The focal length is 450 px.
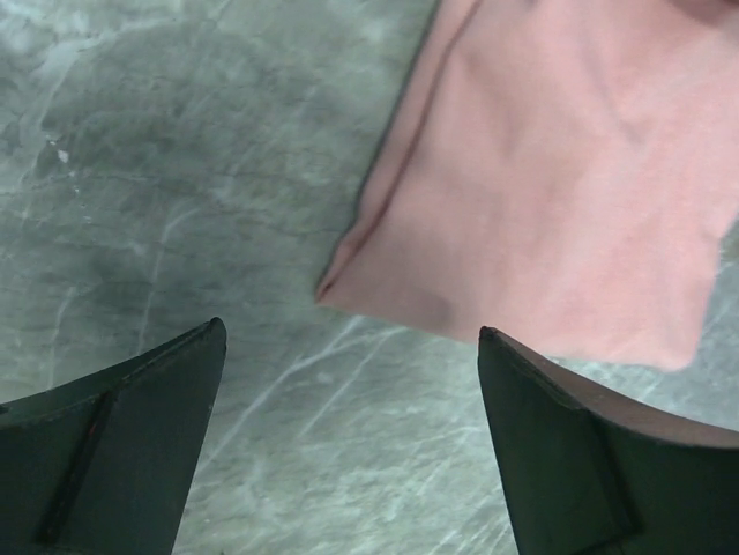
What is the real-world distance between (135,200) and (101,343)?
47 millimetres

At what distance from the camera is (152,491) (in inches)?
3.97

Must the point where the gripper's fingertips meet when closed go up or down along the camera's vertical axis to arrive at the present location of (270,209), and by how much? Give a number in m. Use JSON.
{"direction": "up", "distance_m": 0.041}

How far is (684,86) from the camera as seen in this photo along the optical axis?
190 mm

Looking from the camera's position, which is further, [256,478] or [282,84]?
[256,478]

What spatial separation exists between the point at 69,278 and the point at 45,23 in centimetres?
6.4

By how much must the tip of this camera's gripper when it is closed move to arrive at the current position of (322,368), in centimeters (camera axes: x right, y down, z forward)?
(-1.3, 1.9, 3.8)

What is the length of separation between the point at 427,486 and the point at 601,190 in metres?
0.187

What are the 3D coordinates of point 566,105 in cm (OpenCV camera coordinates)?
(7.1, -6.2, 16.0)

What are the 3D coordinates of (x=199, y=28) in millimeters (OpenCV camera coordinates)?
(-44, -66, 117)

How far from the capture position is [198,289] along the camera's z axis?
147 mm

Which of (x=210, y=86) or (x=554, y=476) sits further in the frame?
(x=210, y=86)

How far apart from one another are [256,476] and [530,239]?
0.153 meters

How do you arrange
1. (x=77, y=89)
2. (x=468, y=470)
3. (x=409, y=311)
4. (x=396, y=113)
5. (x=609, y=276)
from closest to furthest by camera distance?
(x=77, y=89), (x=396, y=113), (x=409, y=311), (x=609, y=276), (x=468, y=470)

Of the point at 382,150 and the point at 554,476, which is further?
the point at 382,150

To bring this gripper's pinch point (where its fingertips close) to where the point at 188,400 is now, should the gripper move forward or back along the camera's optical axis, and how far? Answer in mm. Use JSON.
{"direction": "back", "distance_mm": 29}

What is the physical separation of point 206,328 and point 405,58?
0.108m

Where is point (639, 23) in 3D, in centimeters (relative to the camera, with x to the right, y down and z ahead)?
(10.0, -9.5, 16.5)

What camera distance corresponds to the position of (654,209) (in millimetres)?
221

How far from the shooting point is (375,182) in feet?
0.528

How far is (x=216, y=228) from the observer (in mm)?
141

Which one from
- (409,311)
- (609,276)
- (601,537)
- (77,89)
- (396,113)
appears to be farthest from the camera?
(609,276)

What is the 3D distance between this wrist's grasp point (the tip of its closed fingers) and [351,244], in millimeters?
36

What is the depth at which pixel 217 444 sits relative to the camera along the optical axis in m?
0.178

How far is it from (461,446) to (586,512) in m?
0.199

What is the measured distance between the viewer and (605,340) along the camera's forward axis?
0.224 meters

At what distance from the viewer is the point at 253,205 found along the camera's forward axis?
0.472ft
